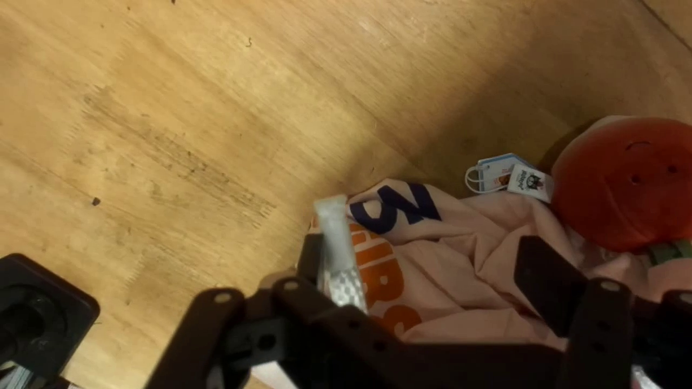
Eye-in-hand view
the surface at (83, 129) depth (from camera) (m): 0.262
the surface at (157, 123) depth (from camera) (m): 0.259
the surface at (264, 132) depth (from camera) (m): 0.258
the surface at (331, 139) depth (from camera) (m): 0.258
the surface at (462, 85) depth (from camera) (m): 0.247
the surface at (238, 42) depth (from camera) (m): 0.244
